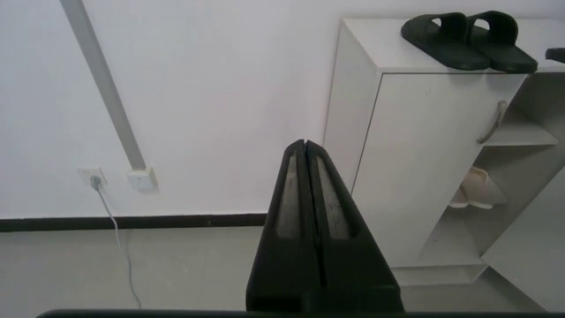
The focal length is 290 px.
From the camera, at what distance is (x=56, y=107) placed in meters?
0.80

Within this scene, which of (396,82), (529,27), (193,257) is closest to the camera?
(396,82)

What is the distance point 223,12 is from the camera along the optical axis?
0.67 metres

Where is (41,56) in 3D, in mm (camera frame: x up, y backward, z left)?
(262, -714, 593)

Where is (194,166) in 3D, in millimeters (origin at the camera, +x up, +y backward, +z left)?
(-13, -961, 288)

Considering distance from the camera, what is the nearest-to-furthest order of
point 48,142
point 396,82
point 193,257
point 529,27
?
point 396,82 → point 529,27 → point 48,142 → point 193,257

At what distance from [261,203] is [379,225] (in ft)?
1.59

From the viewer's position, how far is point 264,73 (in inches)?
30.12

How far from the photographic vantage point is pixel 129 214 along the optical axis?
3.619 ft

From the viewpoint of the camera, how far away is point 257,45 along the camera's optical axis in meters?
0.72

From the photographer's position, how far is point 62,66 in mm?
731

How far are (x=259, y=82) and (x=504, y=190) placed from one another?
0.78m

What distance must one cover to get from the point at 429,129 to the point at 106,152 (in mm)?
909

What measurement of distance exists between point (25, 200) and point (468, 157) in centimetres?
139.5

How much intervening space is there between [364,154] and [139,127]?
2.150 feet

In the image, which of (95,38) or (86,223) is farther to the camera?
(86,223)

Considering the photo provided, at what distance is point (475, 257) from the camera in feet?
3.10

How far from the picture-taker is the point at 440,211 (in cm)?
72.3

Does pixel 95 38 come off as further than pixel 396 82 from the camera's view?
Yes

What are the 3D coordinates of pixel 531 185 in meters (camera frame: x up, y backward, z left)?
(-0.062, -0.764, -0.665)

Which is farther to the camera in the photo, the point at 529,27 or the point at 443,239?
the point at 443,239

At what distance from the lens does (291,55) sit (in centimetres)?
73.5

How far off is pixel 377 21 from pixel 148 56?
1.816ft
